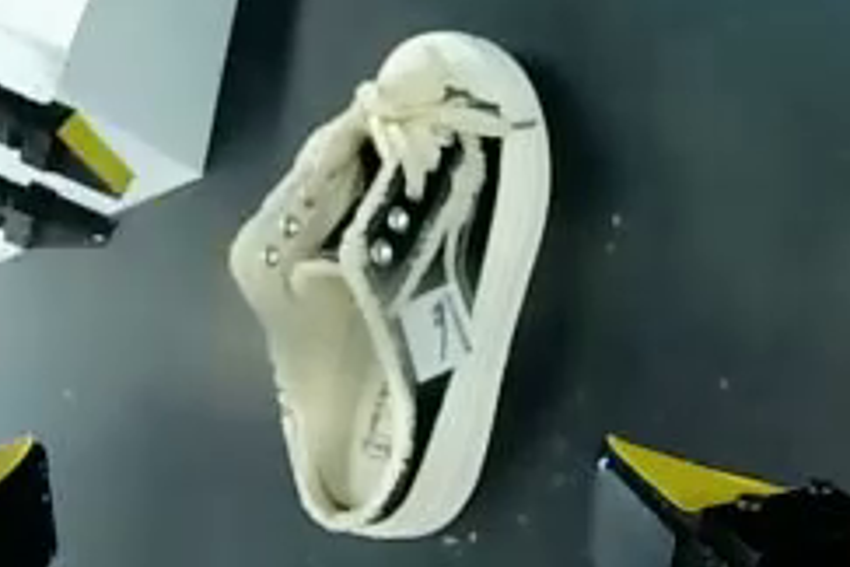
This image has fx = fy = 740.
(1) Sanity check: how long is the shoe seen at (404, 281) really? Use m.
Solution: 0.245 m
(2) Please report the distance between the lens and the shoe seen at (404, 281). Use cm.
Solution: 32.4 cm
